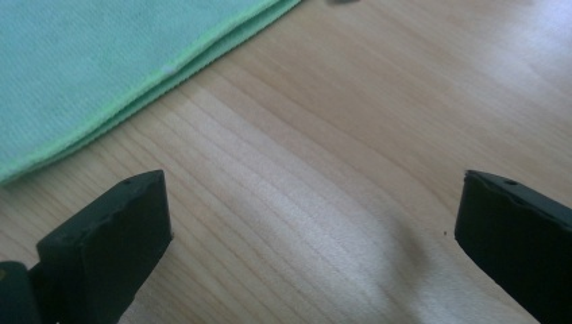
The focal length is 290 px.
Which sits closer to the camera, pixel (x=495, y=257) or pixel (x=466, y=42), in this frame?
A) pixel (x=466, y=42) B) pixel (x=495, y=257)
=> B) pixel (x=495, y=257)
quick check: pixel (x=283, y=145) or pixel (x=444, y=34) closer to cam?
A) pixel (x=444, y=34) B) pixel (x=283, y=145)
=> B) pixel (x=283, y=145)
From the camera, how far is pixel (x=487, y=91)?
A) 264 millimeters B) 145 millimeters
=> B) 145 millimeters
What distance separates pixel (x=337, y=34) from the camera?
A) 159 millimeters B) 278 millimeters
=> A) 159 millimeters
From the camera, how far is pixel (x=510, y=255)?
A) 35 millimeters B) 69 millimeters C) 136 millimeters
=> B) 69 millimeters
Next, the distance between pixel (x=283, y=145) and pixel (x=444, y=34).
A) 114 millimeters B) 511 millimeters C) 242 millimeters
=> A) 114 millimeters
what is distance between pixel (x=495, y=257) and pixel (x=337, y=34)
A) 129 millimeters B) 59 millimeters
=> A) 129 millimeters
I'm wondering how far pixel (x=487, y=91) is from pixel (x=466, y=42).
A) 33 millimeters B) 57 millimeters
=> A) 33 millimeters
